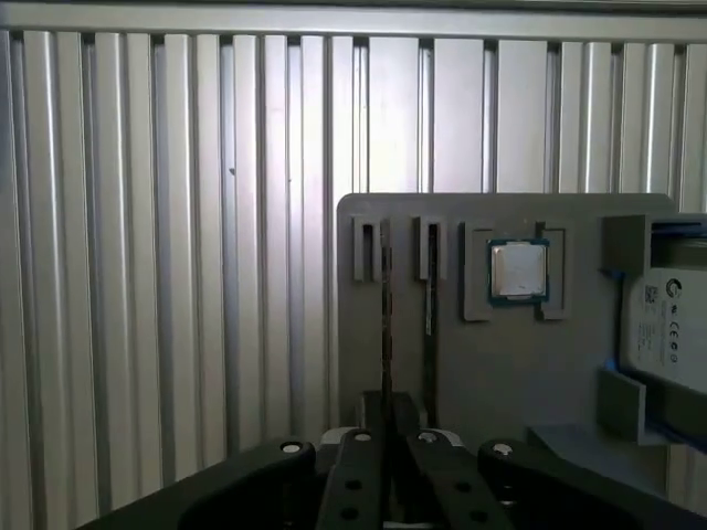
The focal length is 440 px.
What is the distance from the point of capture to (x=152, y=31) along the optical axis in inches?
9.86

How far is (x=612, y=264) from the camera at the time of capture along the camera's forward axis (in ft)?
0.82

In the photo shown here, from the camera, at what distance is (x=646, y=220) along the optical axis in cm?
22.3

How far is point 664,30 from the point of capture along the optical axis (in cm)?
26.3

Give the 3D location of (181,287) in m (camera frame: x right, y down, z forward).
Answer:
(-0.103, 0.010, 0.260)

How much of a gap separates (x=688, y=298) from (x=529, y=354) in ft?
0.28

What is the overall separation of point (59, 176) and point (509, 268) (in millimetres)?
267

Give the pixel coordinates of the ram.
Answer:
(387, 320)

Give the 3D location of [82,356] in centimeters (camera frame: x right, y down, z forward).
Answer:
(-16.3, 5.2, 26.0)

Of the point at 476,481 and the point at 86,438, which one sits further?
the point at 86,438

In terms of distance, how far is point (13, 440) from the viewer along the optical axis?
0.26 metres

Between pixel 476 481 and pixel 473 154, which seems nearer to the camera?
pixel 476 481

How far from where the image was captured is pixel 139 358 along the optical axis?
0.26m

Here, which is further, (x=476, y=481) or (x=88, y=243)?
(x=88, y=243)

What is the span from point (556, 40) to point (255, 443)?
12.04 inches

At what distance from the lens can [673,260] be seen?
219 mm

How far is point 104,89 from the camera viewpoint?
252mm

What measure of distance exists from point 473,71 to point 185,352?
242 mm
